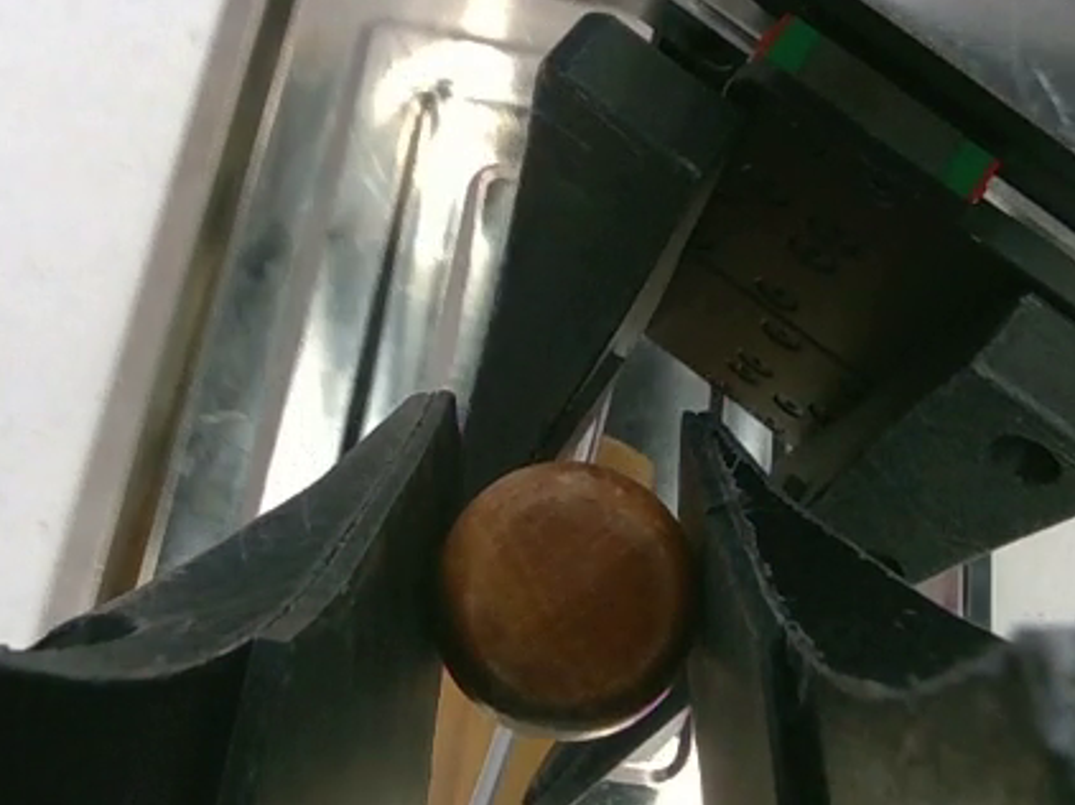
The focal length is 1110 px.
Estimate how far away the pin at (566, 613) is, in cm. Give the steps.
Real span ≈ 2.7 cm
Endpoints: (566, 459), (566, 740)
Span in pixels = 740 − 459 = 281 px
Depth = focal length × real span / span in pixels = 1110 × 2.7 / 281 = 10.7 cm
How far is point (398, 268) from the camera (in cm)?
33.8
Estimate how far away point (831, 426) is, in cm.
16.2
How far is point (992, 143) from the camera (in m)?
0.122
